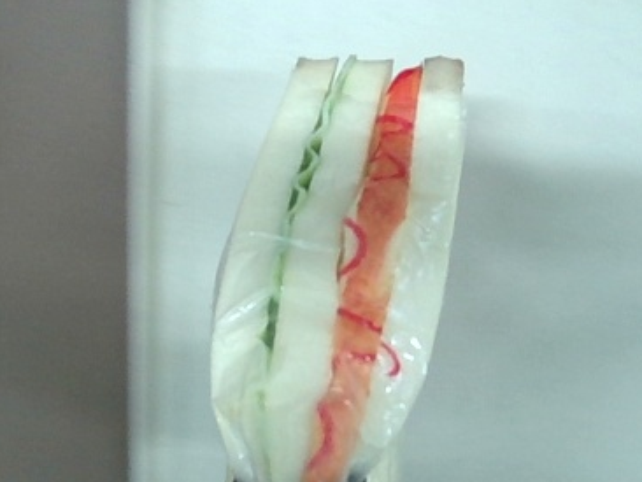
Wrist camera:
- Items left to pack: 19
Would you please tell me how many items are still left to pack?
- There are 19 items left to pack.
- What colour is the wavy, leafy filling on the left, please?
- Pale green
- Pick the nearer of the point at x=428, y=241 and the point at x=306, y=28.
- The point at x=428, y=241
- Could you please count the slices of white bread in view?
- There are three slices of white bread.
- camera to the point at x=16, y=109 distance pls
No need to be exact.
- Around 26 centimetres
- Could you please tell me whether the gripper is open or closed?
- Can't tell from this view
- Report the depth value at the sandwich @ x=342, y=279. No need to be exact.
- Around 14 centimetres
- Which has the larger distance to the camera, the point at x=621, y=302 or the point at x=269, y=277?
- The point at x=621, y=302
